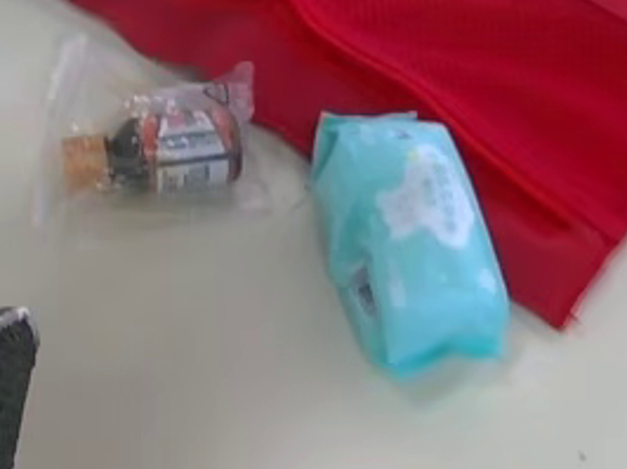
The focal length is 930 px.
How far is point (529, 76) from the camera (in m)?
0.360
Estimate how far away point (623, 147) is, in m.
0.341
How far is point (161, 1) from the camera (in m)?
0.365
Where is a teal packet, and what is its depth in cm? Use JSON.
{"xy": [413, 258], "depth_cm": 28.5}
